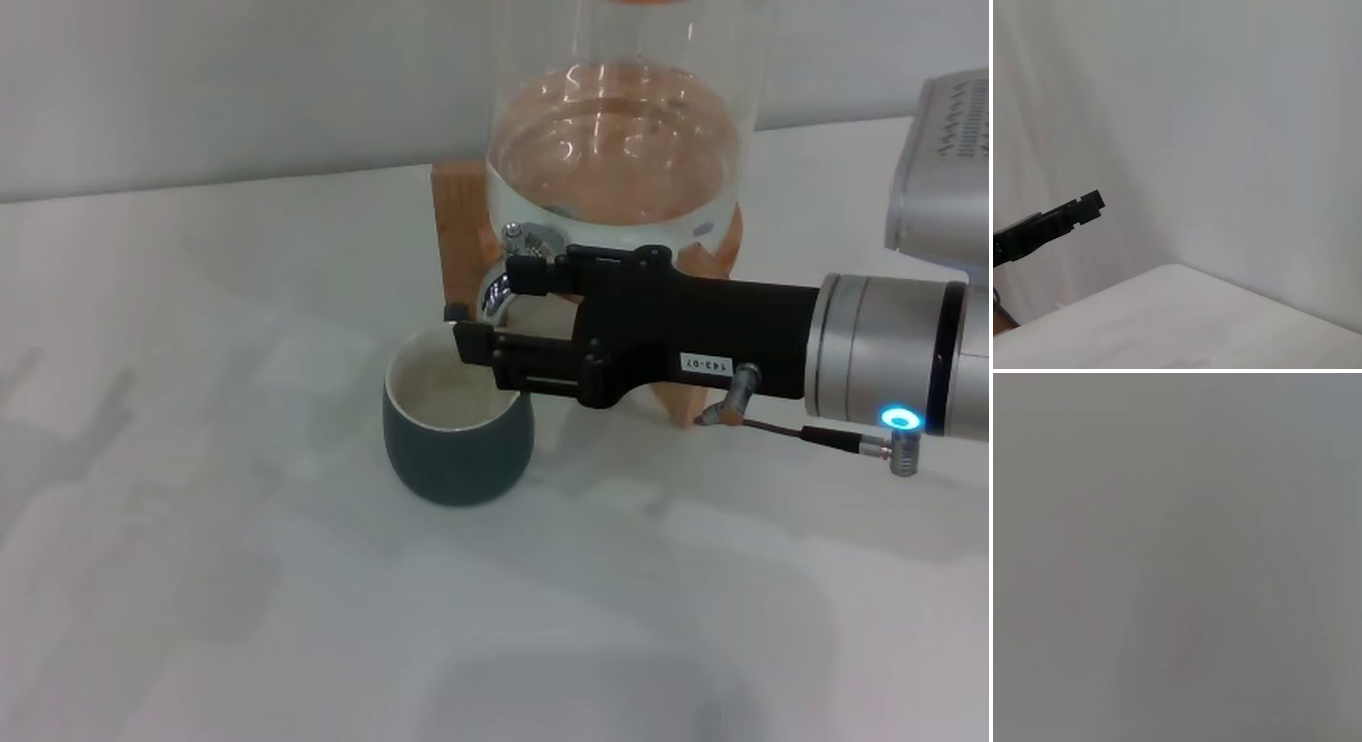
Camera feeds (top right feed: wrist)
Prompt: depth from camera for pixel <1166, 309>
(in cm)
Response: Close to 66.8 cm.

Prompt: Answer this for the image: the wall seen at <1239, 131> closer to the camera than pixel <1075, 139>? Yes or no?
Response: yes

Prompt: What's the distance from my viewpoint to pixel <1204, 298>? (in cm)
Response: Approximately 67.8 cm.

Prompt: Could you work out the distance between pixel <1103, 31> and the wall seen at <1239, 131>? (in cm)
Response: ~34.2 cm

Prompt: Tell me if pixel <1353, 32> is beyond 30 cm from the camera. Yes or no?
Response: yes

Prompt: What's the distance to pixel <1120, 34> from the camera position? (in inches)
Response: 30.1 in from the camera.

